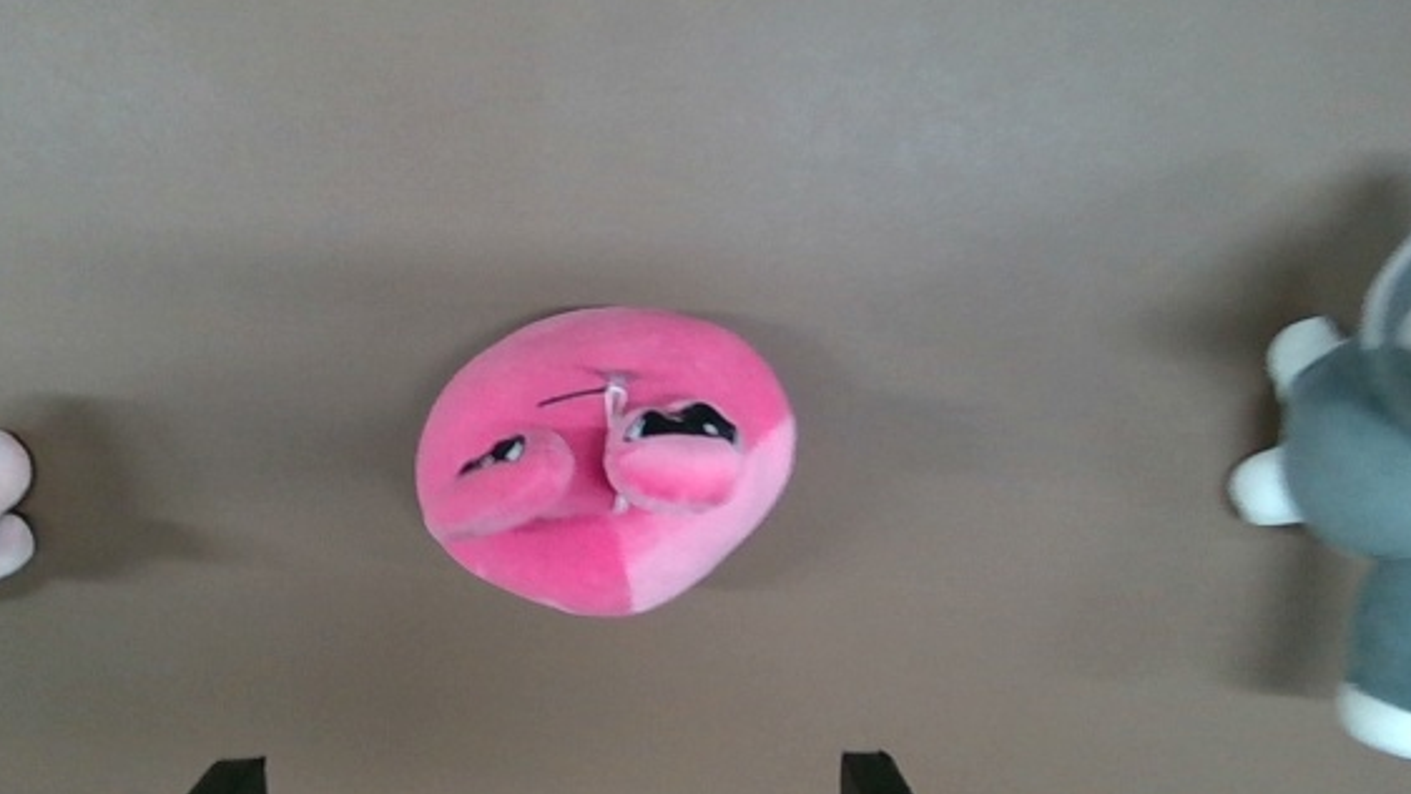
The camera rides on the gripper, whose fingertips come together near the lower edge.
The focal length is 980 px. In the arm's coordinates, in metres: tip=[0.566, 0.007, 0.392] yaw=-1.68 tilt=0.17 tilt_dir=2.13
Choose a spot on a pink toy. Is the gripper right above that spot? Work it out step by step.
Pink toy: at (611, 445)
Spot straight below the gripper: (661, 455)
Gap right in the image ≈ -0.021 m
Gap up in the image ≈ -0.001 m
Image right, in the arm's axes = (cos(yaw), sin(yaw)) = (cos(-1.68), sin(-1.68)) = (-0.109, -0.994)
Image up, in the arm's axes = (-sin(yaw), cos(yaw)) = (0.994, -0.109)
Move = gap right × image right + gap up × image up = -0.021 × (-0.109, -0.994) + (-0.001) × (0.994, -0.109) = (0.001, 0.021) m
New position = tip + move = (0.566, 0.007) + (0.001, 0.021) = (0.567, 0.028) m
Distance to move = √(0.001² + 0.021²) = 0.021 m
Lined up (within 0.02 m)? 0.021 ≥ 0.02, so no
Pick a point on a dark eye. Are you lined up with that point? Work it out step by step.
Dark eye: at (505, 451)
Spot straight below the gripper: (661, 455)
Gap right in the image ≈ -0.065 m
Gap up in the image ≈ -0.005 m
Image right, in the arm's axes = (cos(yaw), sin(yaw)) = (cos(-1.68), sin(-1.68)) = (-0.109, -0.994)
Image up, in the arm's axes = (-sin(yaw), cos(yaw)) = (0.994, -0.109)
Move = gap right × image right + gap up × image up = -0.065 × (-0.109, -0.994) + (-0.005) × (0.994, -0.109) = (0.002, 0.065) m
New position = tip + move = (0.566, 0.007) + (0.002, 0.065) = (0.568, 0.072) m
Distance to move = √(0.002² + 0.065²) = 0.065 m
Lined up (within 0.02 m)? 0.065 ≥ 0.02, so no
